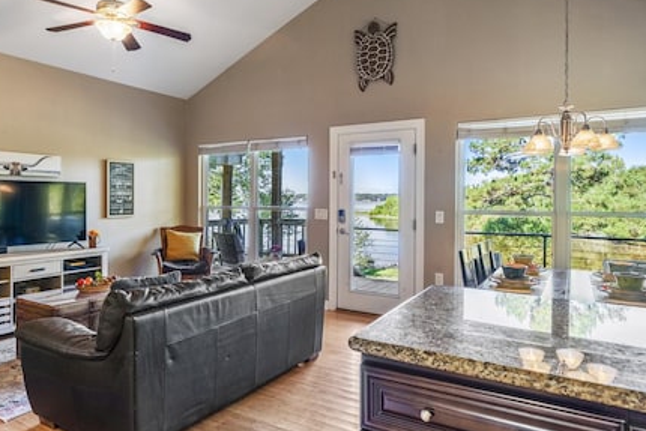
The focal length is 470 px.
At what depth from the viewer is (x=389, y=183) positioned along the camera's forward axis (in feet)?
17.2

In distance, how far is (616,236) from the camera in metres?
4.36

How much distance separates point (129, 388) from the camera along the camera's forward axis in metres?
2.23

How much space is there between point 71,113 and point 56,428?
394 centimetres

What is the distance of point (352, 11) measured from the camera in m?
5.32

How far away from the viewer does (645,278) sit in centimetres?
277

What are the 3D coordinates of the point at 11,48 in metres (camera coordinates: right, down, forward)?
(-3.28, -1.75, 4.61)

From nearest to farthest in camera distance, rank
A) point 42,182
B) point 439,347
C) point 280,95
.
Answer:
point 439,347 → point 42,182 → point 280,95

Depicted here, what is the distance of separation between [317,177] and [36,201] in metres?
3.15

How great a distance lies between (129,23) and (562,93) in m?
3.79

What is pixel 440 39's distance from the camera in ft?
16.0

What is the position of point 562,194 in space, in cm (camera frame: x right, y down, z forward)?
(221, -20, 449)

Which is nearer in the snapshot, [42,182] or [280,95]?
[42,182]

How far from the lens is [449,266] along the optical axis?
4.92 meters

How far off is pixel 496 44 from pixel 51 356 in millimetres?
4537

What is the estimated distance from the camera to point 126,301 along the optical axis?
2218 mm

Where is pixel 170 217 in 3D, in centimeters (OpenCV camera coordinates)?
(-224, 2, 666)

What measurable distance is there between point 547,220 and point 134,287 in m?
3.77

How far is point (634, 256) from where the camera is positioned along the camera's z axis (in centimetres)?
432

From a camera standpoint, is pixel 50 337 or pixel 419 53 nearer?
pixel 50 337

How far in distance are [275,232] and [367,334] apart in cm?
477

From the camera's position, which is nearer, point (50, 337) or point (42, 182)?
point (50, 337)

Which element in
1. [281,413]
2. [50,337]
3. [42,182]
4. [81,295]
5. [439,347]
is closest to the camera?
[439,347]
